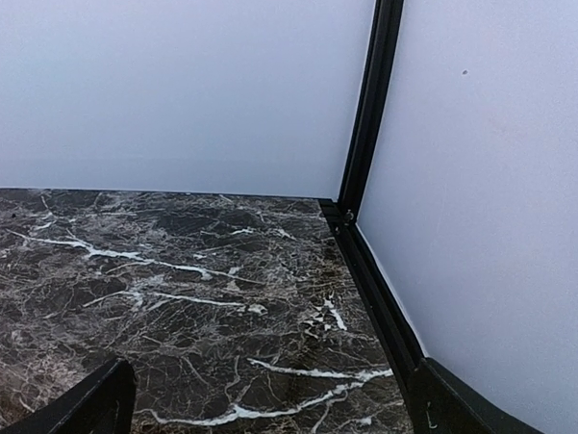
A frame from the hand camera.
How much deeper does the spot at pixel x=138, y=203 sit in the image than the spot at pixel x=95, y=386?
~341 mm
Tell me the distance between the camera and the spot at pixel x=511, y=95.
~215 mm
What distance is the spot at pixel x=360, y=233 from the camera at?
~507 mm
Please report the distance between the lens and the spot at pixel x=151, y=39.
~368 mm
Measure the spot at pixel x=95, y=386 to the spot at pixel x=151, y=39, straight line.
~430 mm
